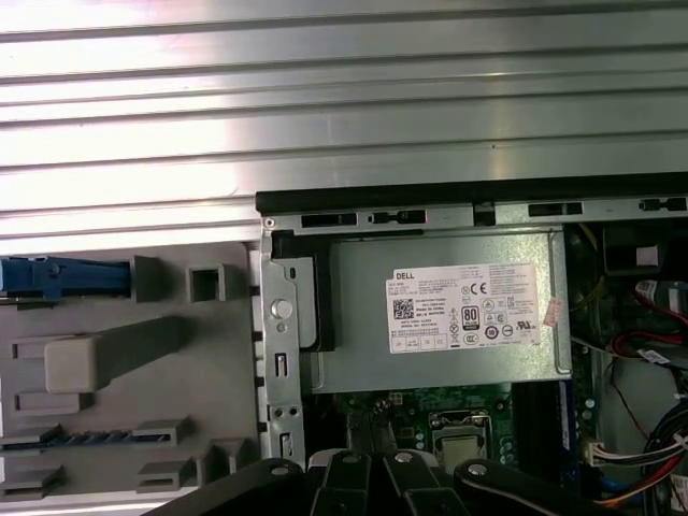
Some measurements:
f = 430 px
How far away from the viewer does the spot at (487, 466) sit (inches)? Approx. 4.3 inches
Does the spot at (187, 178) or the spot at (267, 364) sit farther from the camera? The spot at (187, 178)
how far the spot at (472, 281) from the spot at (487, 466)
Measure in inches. Approx. 4.7 inches
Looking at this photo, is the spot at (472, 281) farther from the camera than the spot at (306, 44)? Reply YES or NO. NO
